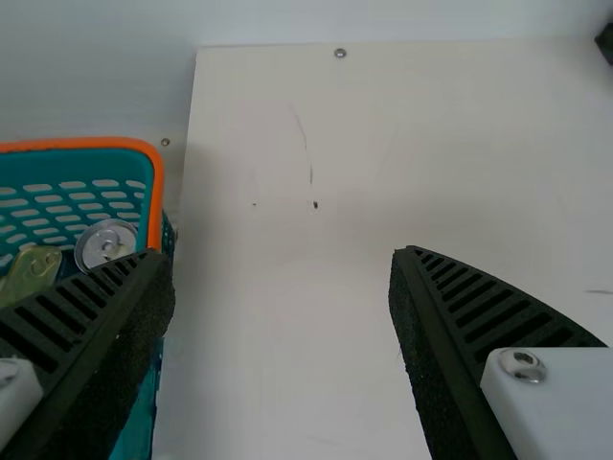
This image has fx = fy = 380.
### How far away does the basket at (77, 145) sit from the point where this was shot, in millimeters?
Approximately 331 mm

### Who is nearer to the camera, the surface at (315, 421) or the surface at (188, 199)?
The surface at (315, 421)

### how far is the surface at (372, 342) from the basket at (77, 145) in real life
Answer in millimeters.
Approximately 308 mm

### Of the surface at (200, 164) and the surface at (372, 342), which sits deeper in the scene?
The surface at (200, 164)

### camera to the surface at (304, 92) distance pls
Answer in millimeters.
Approximately 415 mm

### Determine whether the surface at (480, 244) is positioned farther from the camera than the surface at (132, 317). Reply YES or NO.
YES

